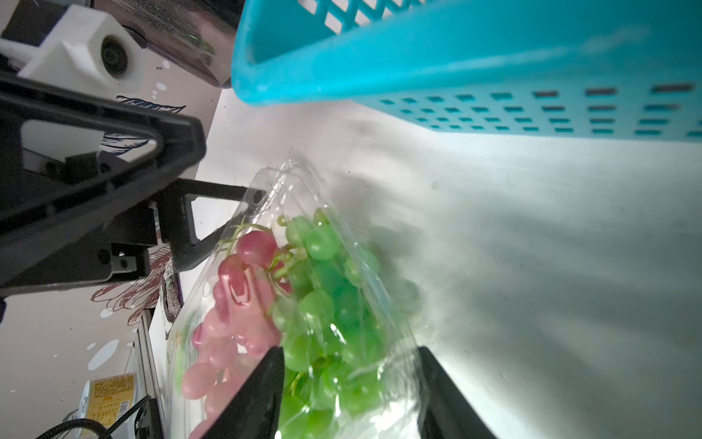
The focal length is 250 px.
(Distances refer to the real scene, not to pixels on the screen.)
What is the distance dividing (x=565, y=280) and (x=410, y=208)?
0.254 feet

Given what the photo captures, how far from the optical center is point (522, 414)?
0.342ft

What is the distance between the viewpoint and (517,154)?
0.119 metres

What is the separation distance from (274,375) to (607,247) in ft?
0.421

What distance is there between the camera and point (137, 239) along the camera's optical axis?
163 millimetres

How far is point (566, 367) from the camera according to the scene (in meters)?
0.098

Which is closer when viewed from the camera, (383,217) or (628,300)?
(628,300)

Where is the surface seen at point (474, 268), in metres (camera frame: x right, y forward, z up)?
(0.061, 0.125, -0.023)

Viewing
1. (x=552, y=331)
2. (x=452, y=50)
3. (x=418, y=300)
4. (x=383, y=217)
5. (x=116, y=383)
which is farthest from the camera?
(x=116, y=383)

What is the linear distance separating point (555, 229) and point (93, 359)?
78.5 cm

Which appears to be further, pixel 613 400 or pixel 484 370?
pixel 484 370

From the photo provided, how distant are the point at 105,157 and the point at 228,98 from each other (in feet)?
1.118

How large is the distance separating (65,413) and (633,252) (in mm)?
875

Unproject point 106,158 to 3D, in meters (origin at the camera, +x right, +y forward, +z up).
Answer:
(-0.137, 0.139, 0.032)

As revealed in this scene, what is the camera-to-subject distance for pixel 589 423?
91mm

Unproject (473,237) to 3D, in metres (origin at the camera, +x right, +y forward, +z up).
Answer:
(0.061, 0.127, -0.008)

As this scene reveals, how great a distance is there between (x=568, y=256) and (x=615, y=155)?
0.130 ft

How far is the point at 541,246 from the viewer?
0.108 m

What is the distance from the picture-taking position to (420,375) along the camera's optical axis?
3.45 inches

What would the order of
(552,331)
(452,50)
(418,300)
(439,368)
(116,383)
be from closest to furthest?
(452,50) < (439,368) < (552,331) < (418,300) < (116,383)

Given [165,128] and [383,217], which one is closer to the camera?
[165,128]

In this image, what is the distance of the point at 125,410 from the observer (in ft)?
1.412

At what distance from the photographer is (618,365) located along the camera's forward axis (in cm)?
8.9
